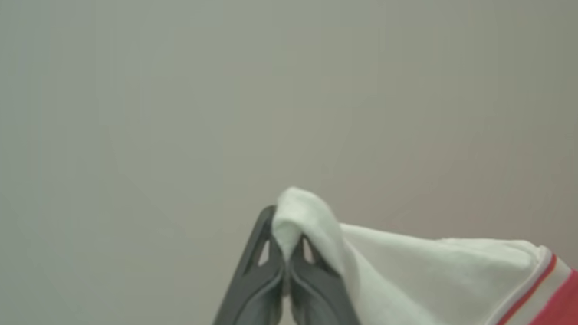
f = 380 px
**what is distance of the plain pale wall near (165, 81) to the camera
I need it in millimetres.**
Approx. 381 millimetres.

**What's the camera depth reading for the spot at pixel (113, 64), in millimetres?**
Approx. 376 millimetres.

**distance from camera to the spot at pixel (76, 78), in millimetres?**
Approx. 373 millimetres.

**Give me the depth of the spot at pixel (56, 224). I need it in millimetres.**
Approx. 379 millimetres.

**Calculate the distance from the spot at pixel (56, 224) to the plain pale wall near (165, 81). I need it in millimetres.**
Approx. 190 millimetres.

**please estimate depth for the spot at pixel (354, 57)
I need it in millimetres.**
Approx. 397 millimetres.

